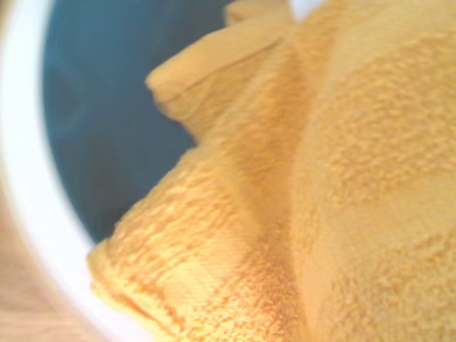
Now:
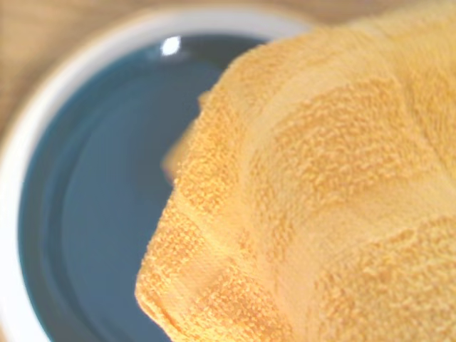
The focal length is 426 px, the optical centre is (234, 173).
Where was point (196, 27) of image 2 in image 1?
out of view
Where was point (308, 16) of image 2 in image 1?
out of view
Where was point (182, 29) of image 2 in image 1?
out of view
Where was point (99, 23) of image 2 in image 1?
out of view
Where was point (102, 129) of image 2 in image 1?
out of view
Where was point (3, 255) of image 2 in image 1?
[22, 112]
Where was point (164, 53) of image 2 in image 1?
out of view
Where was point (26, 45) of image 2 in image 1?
out of view
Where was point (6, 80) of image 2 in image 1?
out of view
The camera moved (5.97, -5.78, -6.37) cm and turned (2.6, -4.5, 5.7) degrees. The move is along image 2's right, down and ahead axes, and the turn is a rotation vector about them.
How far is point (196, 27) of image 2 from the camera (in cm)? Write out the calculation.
In image 1: out of view, so can't triangulate
Estimated depth ≈ 27.1 cm
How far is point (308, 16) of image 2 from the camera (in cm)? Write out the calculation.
In image 1: out of view, so can't triangulate
Estimated depth ≈ 27.5 cm
